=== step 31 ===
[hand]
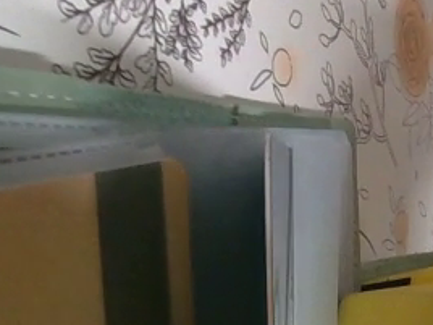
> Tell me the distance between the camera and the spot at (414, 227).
About 22.5cm.
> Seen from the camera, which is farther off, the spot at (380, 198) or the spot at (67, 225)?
The spot at (380, 198) lies farther out.
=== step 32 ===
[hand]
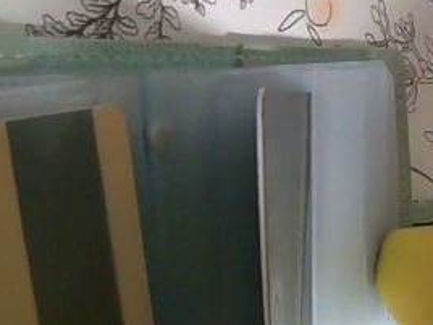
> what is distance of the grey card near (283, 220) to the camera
Approximately 12.4cm.
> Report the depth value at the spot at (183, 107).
About 11.1cm.
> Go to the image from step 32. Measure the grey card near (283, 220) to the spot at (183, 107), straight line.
About 3.1cm.
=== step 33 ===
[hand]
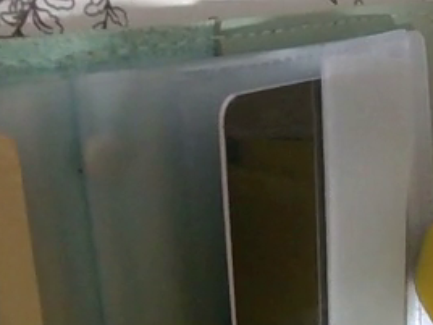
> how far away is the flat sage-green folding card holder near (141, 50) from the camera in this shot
8.8cm.
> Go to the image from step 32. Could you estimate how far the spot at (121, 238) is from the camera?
About 9.8cm.
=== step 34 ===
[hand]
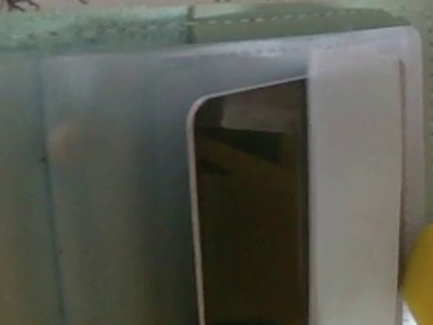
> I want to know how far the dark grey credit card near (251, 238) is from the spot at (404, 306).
That's roughly 5.4cm.
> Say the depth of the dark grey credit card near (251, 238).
Somewhere near 8.5cm.
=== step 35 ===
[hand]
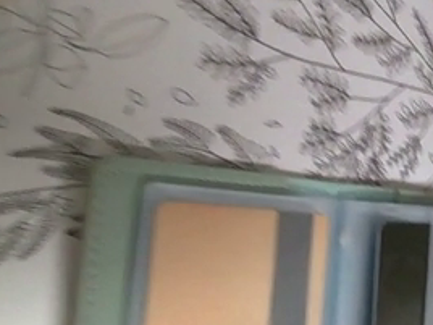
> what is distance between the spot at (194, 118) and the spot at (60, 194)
The distance is about 4.0cm.
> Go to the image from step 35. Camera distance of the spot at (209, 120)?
Roughly 17.0cm from the viewpoint.
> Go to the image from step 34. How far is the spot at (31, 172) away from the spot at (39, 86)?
They're about 1.0cm apart.
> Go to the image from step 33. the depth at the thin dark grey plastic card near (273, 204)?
Estimated at 9.1cm.
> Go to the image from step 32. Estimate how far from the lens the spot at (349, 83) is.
Around 13.8cm.
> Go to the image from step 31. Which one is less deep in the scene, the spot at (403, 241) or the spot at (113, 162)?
The spot at (113, 162) is closer to the camera.
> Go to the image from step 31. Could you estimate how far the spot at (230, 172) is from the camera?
The camera is 11.0cm from the spot at (230, 172).
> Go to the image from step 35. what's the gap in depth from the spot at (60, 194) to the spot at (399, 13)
Around 5.8cm deeper.
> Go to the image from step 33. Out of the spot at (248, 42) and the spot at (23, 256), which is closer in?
the spot at (23, 256)
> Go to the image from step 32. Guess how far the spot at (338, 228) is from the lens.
Its depth is about 13.9cm.
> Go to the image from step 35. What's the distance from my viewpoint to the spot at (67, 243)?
Looks like 15.1cm.
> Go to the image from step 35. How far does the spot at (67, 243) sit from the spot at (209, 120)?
approx 4.9cm
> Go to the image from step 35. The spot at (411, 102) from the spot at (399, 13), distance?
Looks like 3.0cm.
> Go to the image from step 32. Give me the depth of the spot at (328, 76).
Close to 13.3cm.
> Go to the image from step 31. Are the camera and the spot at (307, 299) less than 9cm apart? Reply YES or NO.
NO.
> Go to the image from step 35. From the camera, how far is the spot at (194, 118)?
It's roughly 16.8cm from the lens.
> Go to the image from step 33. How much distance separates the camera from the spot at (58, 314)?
Its depth is about 8.3cm.
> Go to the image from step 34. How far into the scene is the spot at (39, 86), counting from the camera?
The depth is 7.6cm.
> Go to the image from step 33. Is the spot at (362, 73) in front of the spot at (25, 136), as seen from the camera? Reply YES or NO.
NO.
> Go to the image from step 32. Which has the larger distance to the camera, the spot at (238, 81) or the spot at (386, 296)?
The spot at (386, 296) is further away.
